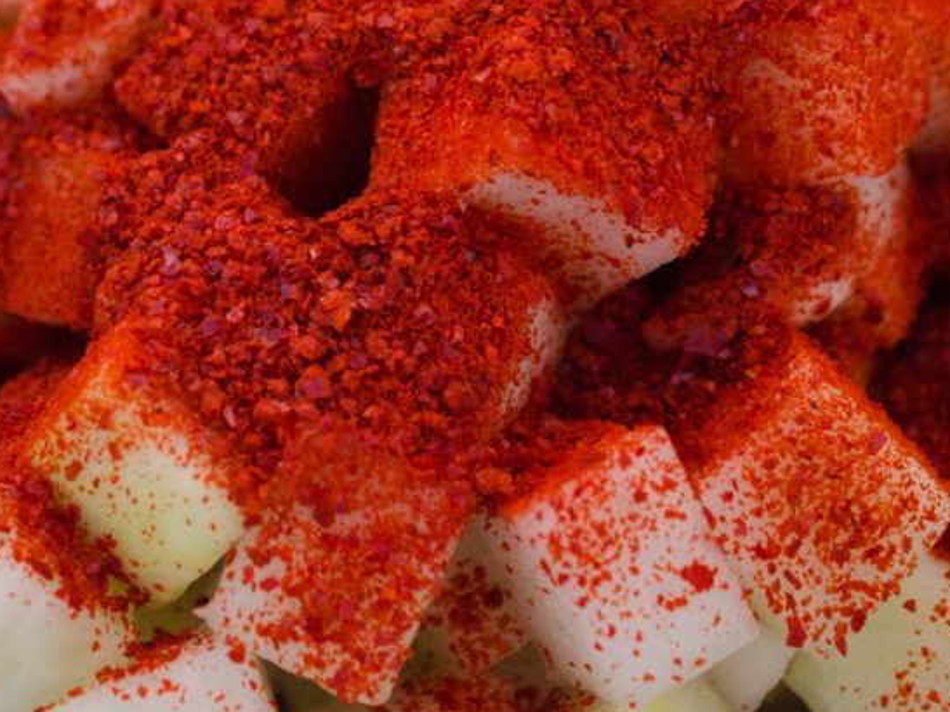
I'm about to grab the coated radish cube near x=811, y=492. How wide is it? Tell me briefly.
0.017 m, roughly.

